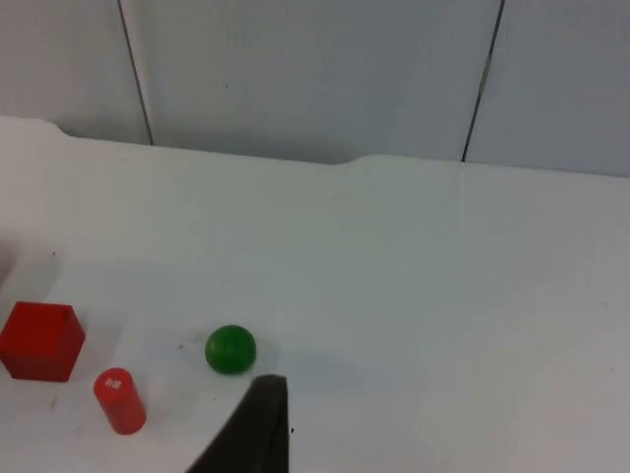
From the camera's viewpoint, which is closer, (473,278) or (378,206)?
(473,278)

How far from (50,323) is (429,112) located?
0.46 metres

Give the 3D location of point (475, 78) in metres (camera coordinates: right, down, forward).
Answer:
(0.176, -0.191, 0.657)

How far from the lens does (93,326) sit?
0.57 meters

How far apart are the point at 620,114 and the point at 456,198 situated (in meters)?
0.20

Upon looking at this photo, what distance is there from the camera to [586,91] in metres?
0.66

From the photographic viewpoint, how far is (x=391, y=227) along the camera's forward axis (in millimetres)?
671

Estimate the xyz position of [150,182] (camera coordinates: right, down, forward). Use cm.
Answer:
(-19.5, -8.4, 71.5)

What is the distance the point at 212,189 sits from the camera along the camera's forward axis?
27.89 inches

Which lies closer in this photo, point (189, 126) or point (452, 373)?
point (452, 373)

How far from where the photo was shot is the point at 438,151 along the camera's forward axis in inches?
29.25

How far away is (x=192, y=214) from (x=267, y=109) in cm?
16.2

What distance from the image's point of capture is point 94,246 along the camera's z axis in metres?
0.64

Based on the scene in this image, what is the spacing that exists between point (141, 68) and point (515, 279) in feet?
1.59

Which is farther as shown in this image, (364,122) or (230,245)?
(364,122)

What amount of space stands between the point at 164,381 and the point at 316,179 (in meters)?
0.31

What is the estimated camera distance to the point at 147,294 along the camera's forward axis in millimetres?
598

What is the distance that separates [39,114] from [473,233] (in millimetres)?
569

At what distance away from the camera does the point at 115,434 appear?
1.632 feet

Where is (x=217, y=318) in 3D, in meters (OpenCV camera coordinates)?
(-0.094, 0.063, 0.579)

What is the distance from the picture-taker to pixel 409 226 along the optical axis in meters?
0.67

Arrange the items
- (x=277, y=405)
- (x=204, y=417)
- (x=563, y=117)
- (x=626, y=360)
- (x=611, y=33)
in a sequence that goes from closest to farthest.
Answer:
1. (x=277, y=405)
2. (x=204, y=417)
3. (x=626, y=360)
4. (x=611, y=33)
5. (x=563, y=117)

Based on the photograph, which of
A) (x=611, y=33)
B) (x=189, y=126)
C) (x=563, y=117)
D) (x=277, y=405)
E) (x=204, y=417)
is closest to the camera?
(x=277, y=405)
